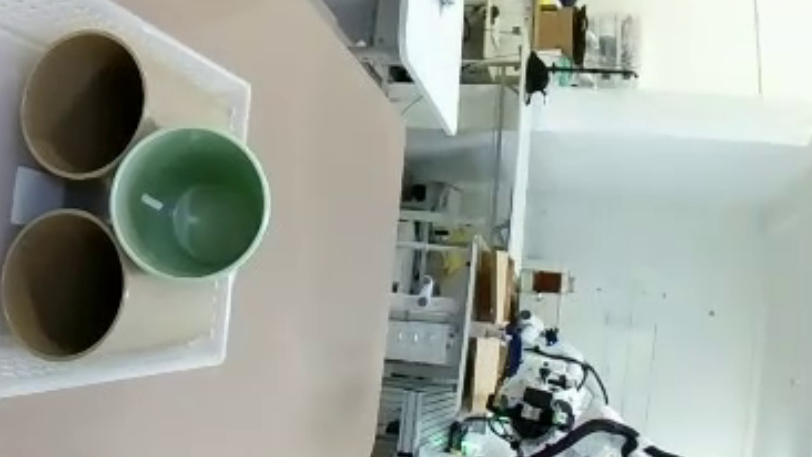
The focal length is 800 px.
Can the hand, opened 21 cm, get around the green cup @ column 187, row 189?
yes
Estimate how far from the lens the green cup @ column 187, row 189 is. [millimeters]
The camera is 463 mm from the green cup @ column 187, row 189.
